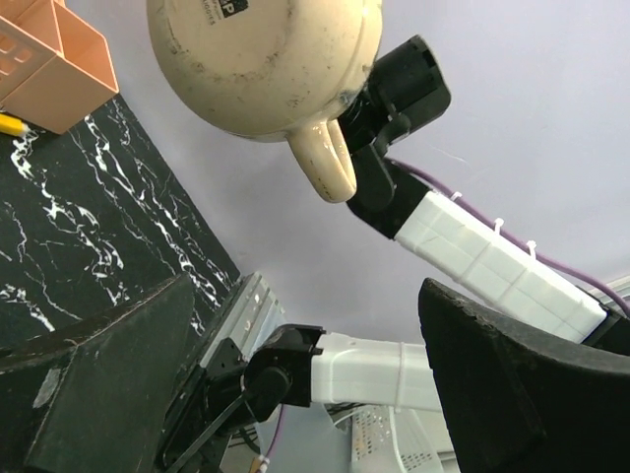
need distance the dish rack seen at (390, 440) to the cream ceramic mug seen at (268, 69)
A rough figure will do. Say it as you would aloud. sixty-nine centimetres
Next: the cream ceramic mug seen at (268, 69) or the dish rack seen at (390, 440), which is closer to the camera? the cream ceramic mug
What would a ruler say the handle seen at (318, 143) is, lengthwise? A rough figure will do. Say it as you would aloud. four centimetres
